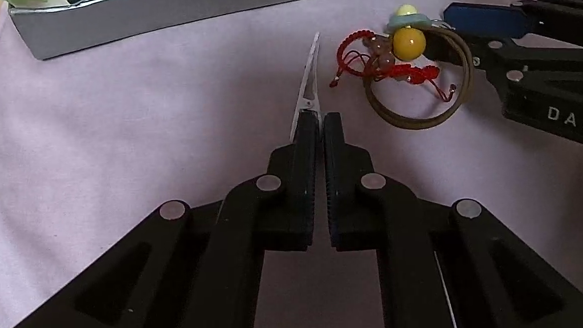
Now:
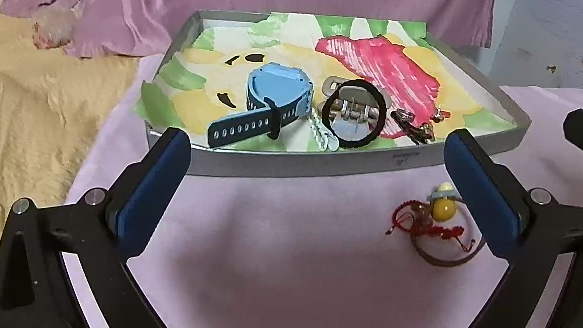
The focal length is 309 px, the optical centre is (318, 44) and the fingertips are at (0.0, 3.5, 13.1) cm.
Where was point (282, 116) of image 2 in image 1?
out of view
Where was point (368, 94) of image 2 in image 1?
out of view
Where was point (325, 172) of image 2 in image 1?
[235, 5]
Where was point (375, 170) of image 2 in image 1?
out of view
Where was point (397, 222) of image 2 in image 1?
[343, 63]
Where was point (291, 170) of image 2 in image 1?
[189, 10]
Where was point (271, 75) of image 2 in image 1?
out of view
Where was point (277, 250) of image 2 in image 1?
[180, 119]
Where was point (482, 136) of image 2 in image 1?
out of view
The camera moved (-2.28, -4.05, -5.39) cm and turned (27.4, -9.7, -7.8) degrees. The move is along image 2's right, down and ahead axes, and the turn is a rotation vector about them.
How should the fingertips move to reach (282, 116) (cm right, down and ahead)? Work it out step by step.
Same point in image 1: out of view, so can't triangulate
Depth ~ 21.3 cm
Right of the camera = (x - centre x) * depth / focal length = (282 - 318) * 21.3 / 309 = -2.5 cm
Down from the camera = (y - centre y) * depth / focal length = (116 - 44) * 21.3 / 309 = 5.0 cm
Offset = (right, down, depth) - fingertips = (-2.5, 5.0, 21.3) - (0.0, 3.5, 13.1) = (-2.5, 1.5, 8.2) cm
Between the fingers? no
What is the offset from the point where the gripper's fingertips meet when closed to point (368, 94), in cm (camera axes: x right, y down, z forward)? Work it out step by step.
Same point in image 1: out of view, so can't triangulate
Depth ~ 23.9 cm
Right of the camera = (x - centre x) * depth / focal length = (368 - 318) * 23.9 / 309 = 3.9 cm
Down from the camera = (y - centre y) * depth / focal length = (94 - 44) * 23.9 / 309 = 3.9 cm
Offset = (right, down, depth) - fingertips = (3.9, 3.9, 23.9) - (0.0, 3.5, 13.1) = (3.9, 0.4, 10.8) cm
Between the fingers? no
